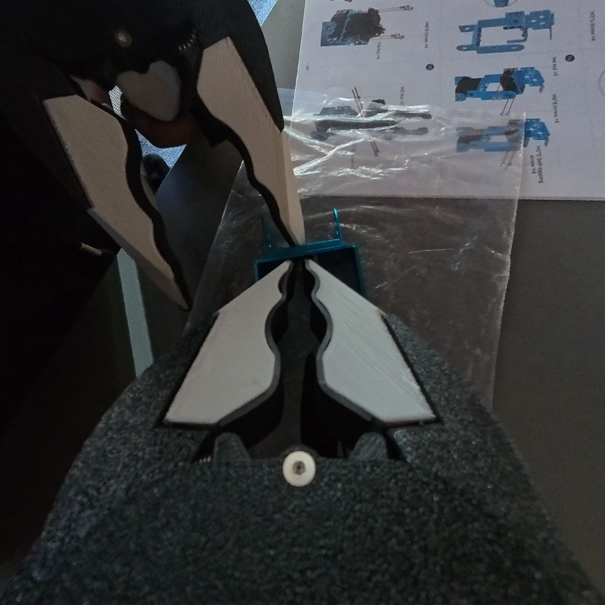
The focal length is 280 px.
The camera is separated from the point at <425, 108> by 18.1 centimeters.
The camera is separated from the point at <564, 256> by 15.4 centimeters.
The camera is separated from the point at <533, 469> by 13.9 centimeters.
